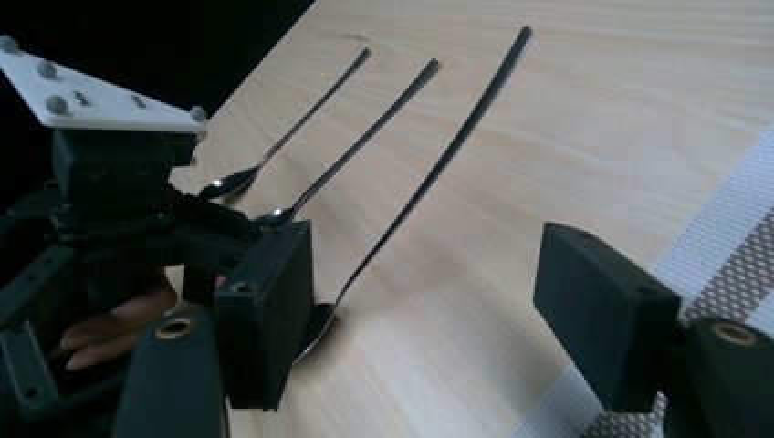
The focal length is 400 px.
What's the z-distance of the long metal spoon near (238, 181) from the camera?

32.2 cm.

